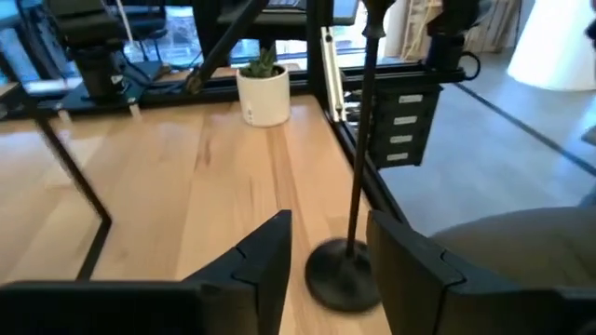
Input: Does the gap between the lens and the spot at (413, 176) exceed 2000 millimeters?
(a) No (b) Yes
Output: a
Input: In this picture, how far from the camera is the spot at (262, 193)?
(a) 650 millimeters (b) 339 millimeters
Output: b
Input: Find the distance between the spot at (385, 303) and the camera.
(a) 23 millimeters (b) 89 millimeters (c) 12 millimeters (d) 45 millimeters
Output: b
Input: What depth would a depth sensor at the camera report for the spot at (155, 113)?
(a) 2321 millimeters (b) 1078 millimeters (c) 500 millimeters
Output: c
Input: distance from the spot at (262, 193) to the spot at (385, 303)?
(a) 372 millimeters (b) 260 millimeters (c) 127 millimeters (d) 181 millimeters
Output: b
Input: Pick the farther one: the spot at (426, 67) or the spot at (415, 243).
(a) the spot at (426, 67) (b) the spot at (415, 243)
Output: a
